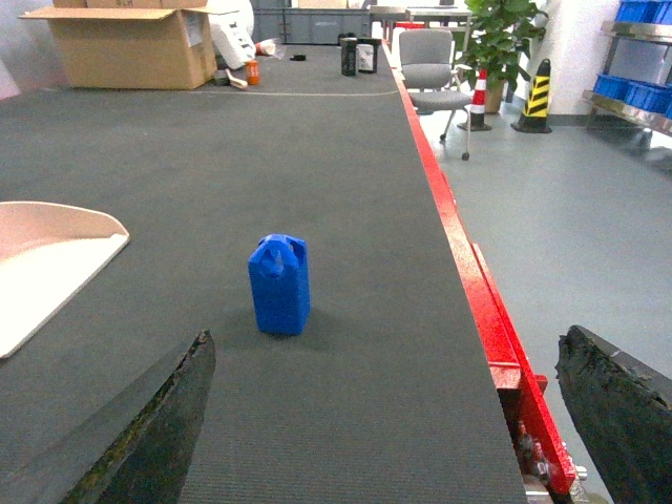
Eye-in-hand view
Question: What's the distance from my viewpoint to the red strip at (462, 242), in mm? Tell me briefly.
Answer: 571 millimetres.

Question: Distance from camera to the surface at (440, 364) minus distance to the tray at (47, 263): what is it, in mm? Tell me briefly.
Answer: About -145 millimetres.

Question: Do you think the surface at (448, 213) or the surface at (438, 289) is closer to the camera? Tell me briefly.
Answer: The surface at (438, 289) is nearer the lens.

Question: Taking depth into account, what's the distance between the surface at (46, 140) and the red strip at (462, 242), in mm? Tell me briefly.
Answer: ~976 millimetres

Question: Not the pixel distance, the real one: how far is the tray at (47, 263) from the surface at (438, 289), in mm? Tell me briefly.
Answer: I get 474 millimetres.

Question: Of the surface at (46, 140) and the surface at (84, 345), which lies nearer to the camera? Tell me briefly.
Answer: the surface at (84, 345)

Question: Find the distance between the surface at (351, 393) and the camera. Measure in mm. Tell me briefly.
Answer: The surface at (351, 393) sits about 347 millimetres away.

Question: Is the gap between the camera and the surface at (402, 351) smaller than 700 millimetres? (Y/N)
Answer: Y

